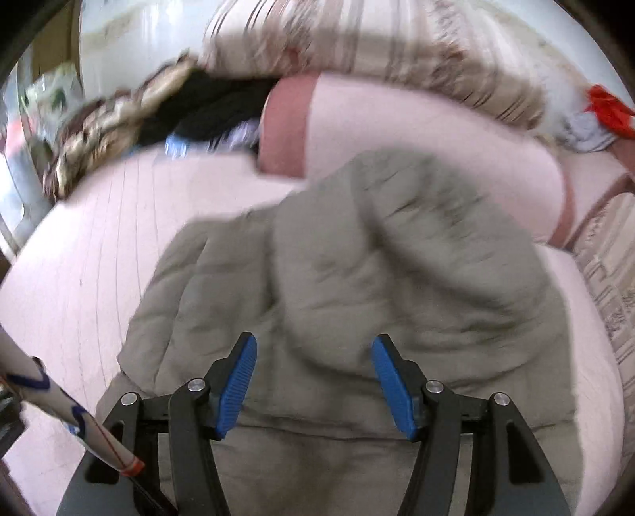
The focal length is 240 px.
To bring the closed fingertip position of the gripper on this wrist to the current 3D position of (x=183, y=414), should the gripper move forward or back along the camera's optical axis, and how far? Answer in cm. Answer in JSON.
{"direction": "back", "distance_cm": 7.3}

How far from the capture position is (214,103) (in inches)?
16.96

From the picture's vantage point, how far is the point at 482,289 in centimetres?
13.5

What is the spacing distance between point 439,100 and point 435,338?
455 millimetres

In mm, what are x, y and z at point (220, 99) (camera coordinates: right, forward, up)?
(-216, 431, 406)

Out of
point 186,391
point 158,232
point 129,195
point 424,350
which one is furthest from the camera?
point 129,195

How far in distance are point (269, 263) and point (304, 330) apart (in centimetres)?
6.4

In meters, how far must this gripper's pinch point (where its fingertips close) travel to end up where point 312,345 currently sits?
0.009

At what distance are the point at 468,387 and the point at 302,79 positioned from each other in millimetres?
529

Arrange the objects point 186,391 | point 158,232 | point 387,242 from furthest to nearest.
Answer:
point 158,232 > point 387,242 > point 186,391

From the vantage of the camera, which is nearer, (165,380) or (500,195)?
(165,380)

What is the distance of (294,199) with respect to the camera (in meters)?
0.188

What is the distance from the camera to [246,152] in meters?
0.461

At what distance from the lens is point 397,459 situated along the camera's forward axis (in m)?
0.138

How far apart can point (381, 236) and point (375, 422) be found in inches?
4.86

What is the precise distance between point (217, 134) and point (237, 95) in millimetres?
113

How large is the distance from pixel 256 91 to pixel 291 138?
0.604 ft

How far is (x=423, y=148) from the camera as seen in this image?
353 mm

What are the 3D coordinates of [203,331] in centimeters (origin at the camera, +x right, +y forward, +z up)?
(-7.2, 14.5, -3.8)

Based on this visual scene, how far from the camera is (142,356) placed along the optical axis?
0.146 meters

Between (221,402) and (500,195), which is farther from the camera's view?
(500,195)

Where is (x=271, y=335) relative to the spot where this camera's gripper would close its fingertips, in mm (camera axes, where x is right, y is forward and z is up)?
(-28, 22, -3)

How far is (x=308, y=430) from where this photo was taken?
0.147 metres

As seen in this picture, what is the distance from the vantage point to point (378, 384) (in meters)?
0.133

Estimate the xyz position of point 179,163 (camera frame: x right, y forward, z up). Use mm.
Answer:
(-272, 403, 221)

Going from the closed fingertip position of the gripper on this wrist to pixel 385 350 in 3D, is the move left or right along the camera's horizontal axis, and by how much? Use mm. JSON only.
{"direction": "right", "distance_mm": 30}
